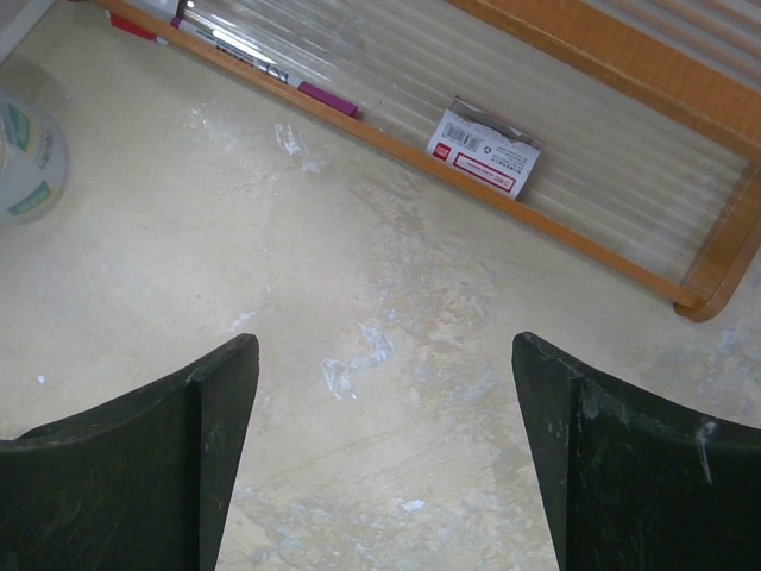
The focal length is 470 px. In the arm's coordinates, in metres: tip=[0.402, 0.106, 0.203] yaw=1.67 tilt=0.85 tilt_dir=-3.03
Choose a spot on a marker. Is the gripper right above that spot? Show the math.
Marker: pixel (226, 42)
Where the gripper would land: (394, 303)
Offset right in the image: about -0.116 m
Offset up in the image: about 0.185 m
Image right, in the arm's axes = (cos(yaw), sin(yaw)) = (cos(1.67), sin(1.67)) = (-0.099, 0.995)
Image up, in the arm's axes = (-sin(yaw), cos(yaw)) = (-0.995, -0.099)
Move = offset right * image right + offset up * image up = -0.116 * (-0.099, 0.995) + 0.185 * (-0.995, -0.099) = (-0.173, -0.134) m
Target = tip + move = (0.402, 0.106) + (-0.173, -0.134) = (0.229, -0.028) m
Distance to move = sqrt((-0.173)^2 + (-0.134)^2) = 0.219 m
Lined up (within 0.02 m)? 0.219 >= 0.02, so no
